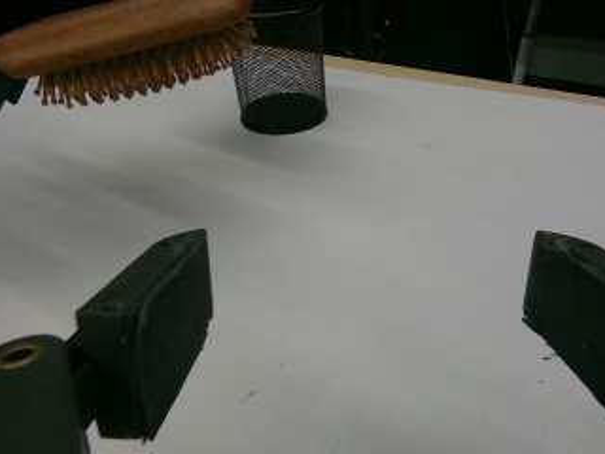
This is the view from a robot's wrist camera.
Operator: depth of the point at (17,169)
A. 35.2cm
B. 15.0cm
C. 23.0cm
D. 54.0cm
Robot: A.
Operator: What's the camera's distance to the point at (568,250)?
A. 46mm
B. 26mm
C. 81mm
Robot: C.
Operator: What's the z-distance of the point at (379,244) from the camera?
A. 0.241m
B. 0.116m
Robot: A.
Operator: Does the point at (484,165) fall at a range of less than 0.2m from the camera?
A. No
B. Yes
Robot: A.
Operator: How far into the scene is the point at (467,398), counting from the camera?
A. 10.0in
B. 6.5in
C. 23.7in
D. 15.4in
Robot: B.
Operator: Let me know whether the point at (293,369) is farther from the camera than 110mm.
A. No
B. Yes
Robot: B.
